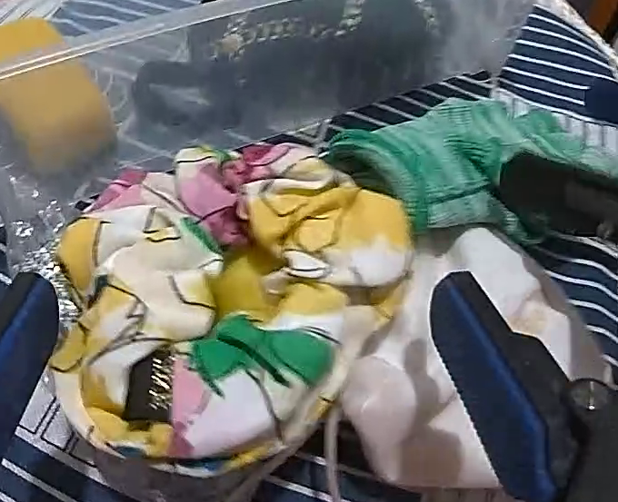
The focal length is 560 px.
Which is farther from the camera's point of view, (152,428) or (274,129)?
(274,129)

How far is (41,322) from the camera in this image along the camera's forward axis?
97 mm

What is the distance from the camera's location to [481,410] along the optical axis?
94 millimetres

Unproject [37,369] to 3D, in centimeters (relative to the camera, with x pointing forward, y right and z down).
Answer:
(9.6, -5.0, 2.5)

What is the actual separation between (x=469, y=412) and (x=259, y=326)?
1.68 inches

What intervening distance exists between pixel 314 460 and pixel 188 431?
0.080 metres

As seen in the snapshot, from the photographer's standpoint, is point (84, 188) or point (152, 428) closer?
point (152, 428)

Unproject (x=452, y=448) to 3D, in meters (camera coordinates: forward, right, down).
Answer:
(0.140, 0.039, 0.054)

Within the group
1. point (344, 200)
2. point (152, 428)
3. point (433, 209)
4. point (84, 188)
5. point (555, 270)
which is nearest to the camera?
point (152, 428)

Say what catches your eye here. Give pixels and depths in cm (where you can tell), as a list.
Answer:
- black chain-strap bag (301, 10)
- yellow sponge (46, 92): 13.5 cm
- floral cloth pouch (237, 310)

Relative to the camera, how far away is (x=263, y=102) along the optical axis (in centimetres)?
19.3

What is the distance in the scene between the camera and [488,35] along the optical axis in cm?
23.5

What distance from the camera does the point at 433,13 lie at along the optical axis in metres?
0.198

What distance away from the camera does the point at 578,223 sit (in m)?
0.138

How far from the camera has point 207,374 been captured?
0.095m

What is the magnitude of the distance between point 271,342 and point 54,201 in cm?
11.8

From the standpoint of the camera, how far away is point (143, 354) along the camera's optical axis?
0.097m

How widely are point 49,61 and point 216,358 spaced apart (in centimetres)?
8.9
